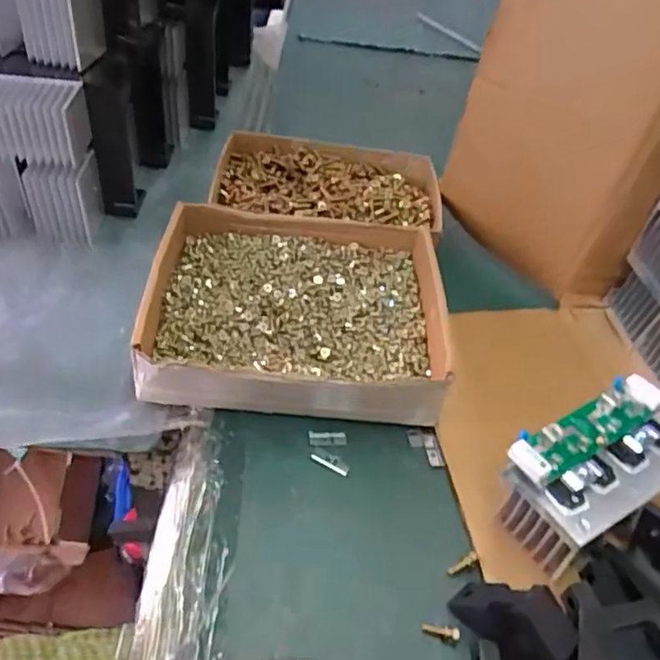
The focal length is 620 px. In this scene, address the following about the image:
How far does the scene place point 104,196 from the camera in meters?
0.585

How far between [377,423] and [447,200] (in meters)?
0.261

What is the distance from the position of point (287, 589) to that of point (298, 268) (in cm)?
25.5

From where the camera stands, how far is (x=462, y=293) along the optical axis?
0.617 meters

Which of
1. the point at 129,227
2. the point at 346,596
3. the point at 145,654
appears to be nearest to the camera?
the point at 145,654

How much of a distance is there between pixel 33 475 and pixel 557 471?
2.075 feet

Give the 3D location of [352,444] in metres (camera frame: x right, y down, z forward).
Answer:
(0.015, 0.077, 0.422)

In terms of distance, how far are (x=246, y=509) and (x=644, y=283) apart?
1.162 ft

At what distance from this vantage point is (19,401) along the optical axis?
424 mm

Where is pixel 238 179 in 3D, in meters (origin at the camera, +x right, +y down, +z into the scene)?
(-0.089, -0.146, 0.595)

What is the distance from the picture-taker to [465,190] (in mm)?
579

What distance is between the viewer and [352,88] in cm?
94.9

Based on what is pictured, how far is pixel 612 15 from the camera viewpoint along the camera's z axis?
382mm

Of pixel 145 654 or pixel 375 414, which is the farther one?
pixel 375 414

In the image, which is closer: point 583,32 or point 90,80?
point 583,32

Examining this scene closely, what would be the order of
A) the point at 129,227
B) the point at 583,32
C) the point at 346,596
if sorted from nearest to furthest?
the point at 346,596 → the point at 583,32 → the point at 129,227

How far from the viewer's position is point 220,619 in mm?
334

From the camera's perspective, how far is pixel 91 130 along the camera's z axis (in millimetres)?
538

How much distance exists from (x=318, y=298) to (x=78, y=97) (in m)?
0.272

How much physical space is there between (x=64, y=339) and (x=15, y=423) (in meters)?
0.081

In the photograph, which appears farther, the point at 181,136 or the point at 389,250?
the point at 181,136

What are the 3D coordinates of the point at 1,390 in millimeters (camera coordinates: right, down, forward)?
(-234, 43, 428)

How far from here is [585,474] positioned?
35.2cm
